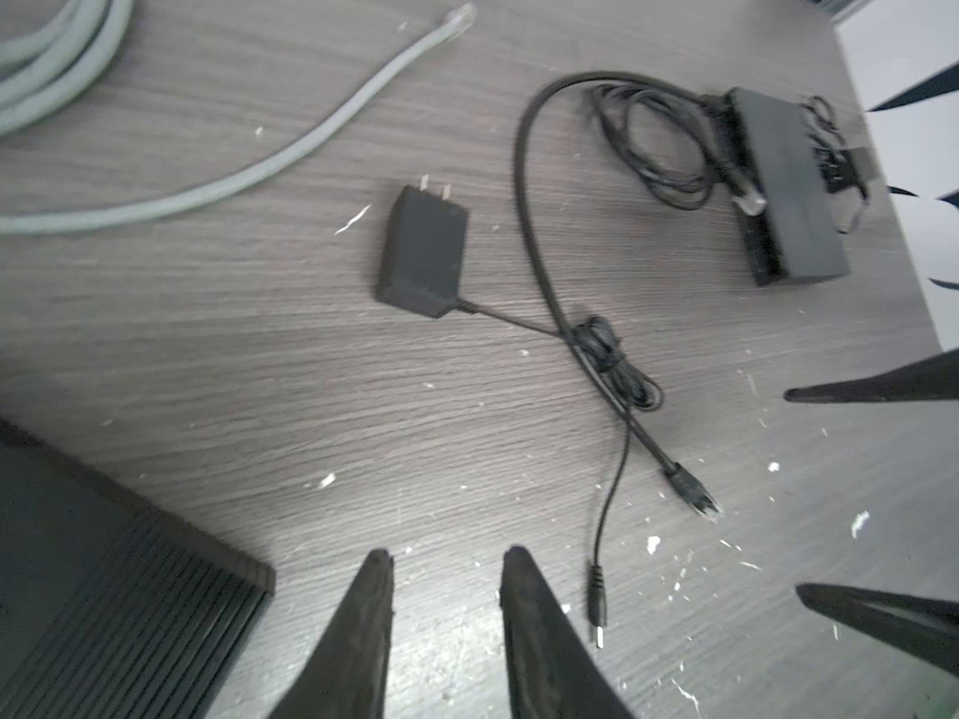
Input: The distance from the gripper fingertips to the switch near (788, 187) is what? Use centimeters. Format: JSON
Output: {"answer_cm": 42.3}
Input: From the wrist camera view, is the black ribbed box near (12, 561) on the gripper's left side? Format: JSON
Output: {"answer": true}
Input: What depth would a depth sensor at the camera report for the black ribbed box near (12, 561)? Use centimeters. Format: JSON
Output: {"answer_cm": 11.2}
